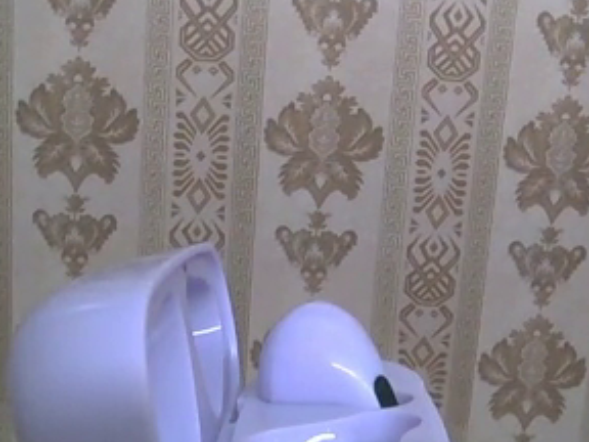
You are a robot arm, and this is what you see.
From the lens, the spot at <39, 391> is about 0.064 m away.
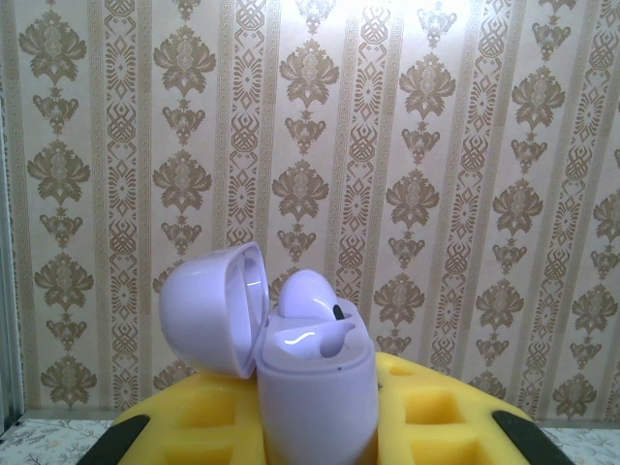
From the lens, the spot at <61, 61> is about 0.415 m away.
